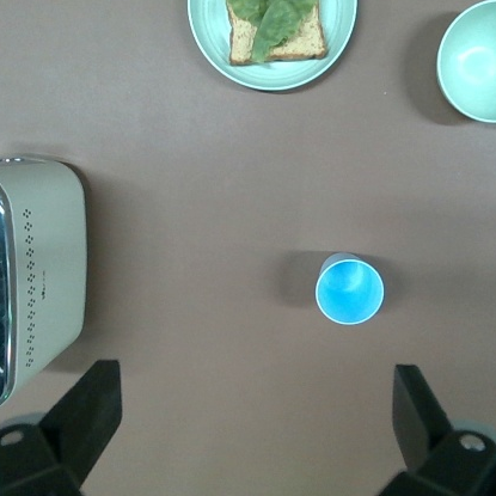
(1) In the camera view, which side of the white-patched blue cup, right or left, faces away from the gripper? Answer in JSON.
Solution: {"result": "right"}
(2) Of the right or left border of the picture, which does the white-patched blue cup sit nearer to? Answer in JSON.
Solution: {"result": "right"}
